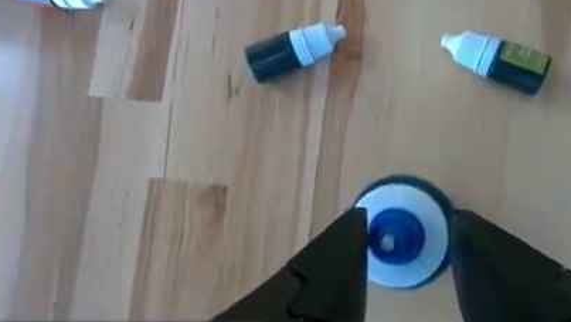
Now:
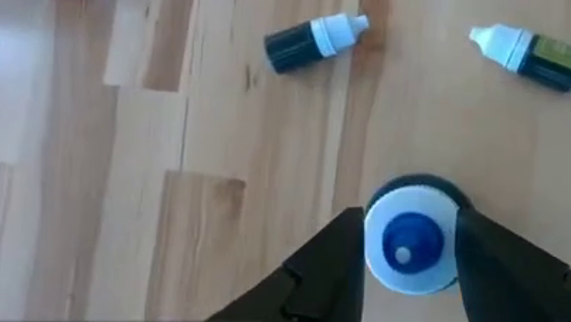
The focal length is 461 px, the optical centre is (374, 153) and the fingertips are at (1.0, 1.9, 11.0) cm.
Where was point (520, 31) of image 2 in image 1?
[488, 38]
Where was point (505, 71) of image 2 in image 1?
[475, 76]
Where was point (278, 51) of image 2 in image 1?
[259, 61]
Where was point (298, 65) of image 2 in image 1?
[278, 74]
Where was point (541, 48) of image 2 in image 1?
[508, 54]
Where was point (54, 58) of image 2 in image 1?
[40, 72]
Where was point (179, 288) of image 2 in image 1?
[163, 291]
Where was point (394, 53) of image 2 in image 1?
[370, 60]
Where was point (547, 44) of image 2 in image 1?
[513, 50]
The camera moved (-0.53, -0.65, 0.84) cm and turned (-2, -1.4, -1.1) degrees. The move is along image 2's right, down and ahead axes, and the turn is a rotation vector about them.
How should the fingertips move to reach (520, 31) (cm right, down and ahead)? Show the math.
Match in image 1: (488, 38)
Lens distortion: small, but the parallax is too slight for a reliable depth
Depth ≈ 19.6 cm
Right of the camera = (x - centre x) * depth / focal length = (520 - 374) * 19.6 / 461 = 6.2 cm
Down from the camera = (y - centre y) * depth / focal length = (31 - 153) * 19.6 / 461 = -5.2 cm
From the fingertips = (right, down, depth) - fingertips = (6.2, -5.2, 19.6) - (1.0, 1.9, 11.0) = (5.2, -7.1, 8.6) cm
Between the fingers? no
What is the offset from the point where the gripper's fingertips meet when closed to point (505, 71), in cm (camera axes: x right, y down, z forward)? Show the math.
Match in image 1: (475, 76)
Lens distortion: small
Corrected for the turn = (475, 76) rotated by (2, 1.4, 1.1) degrees = (489, 61)
Parallax in x = 489 - 505 = -16 px
Pixels from centre = 489 - 374 = 115 px
Depth = (focal length * move right - pixels from centre * move ahead) / parallax = (461 * (-0.53) - 115 * 0.84) / (-16) = (-244.33 - 96.6) / (-16) = -340.93 / (-16) = 21.3 cm
Right of the camera = (x - centre x) * depth / focal length = (505 - 374) * 21.3 / 461 = 6.1 cm
Down from the camera = (y - centre y) * depth / focal length = (71 - 153) * 21.3 / 461 = -3.8 cm
From the fingertips = (right, down, depth) - fingertips = (6.1, -3.8, 21.3) - (1.0, 1.9, 11.0) = (5.1, -5.7, 10.3) cm
Between the fingers? no
